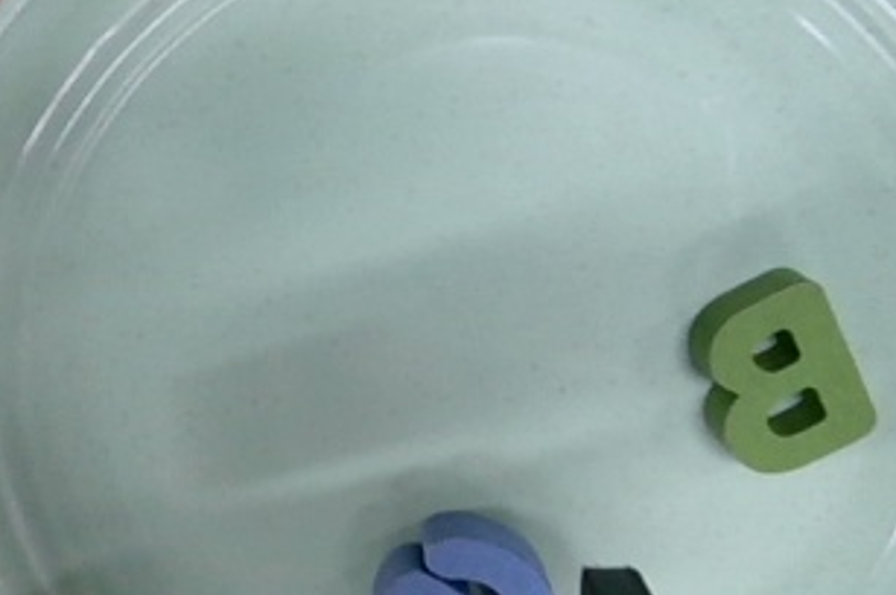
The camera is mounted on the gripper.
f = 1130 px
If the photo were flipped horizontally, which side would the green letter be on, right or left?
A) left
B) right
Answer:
A) left
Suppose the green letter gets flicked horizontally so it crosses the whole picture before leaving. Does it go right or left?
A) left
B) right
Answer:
A) left
